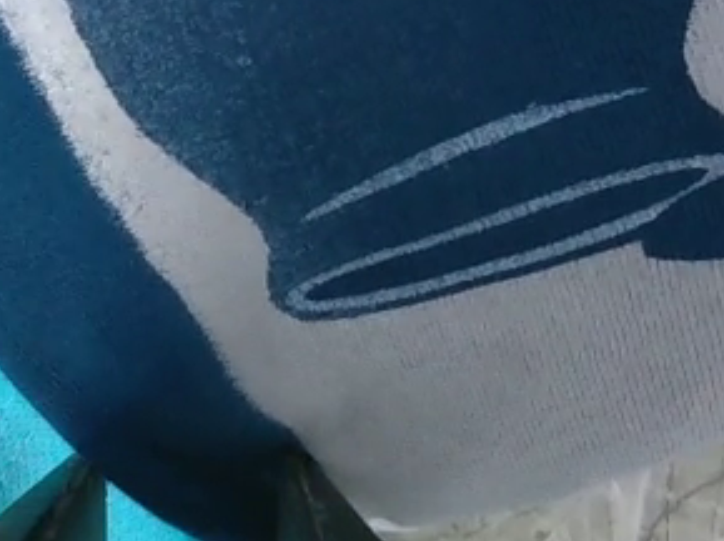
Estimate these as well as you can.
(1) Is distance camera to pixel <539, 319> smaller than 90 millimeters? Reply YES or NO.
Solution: NO.
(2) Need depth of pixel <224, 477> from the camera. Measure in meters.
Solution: Close to 0.139 meters.
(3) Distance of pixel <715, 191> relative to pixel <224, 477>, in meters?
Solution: They're about 0.074 meters apart.
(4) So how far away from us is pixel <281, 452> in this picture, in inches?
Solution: 5.3 inches, roughly.
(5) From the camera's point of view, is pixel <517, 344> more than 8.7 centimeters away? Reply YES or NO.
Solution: YES.
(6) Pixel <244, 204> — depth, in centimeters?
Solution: Around 10.1 centimeters.
